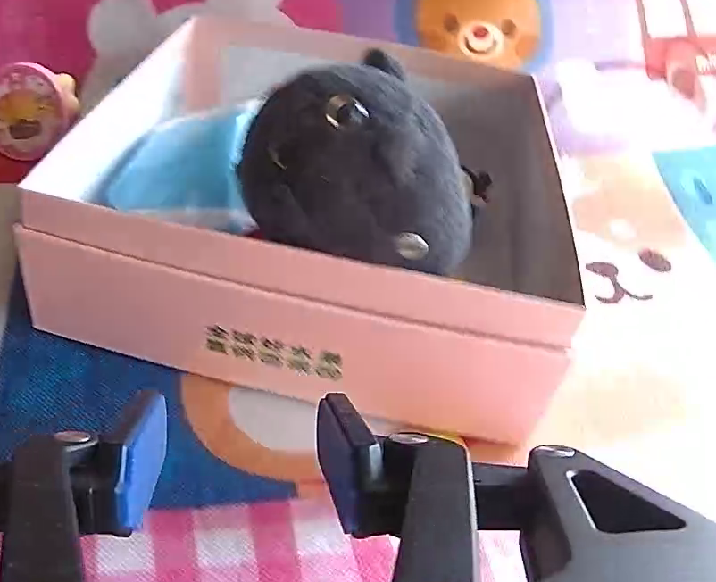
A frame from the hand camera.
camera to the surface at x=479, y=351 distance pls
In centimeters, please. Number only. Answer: 21.5
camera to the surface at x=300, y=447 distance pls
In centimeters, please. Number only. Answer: 22.8
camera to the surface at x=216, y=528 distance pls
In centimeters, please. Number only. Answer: 19.8
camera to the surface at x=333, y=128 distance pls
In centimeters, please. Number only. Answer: 18.9
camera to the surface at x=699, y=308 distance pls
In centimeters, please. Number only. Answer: 32.8
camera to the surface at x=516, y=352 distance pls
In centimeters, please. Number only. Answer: 21.4
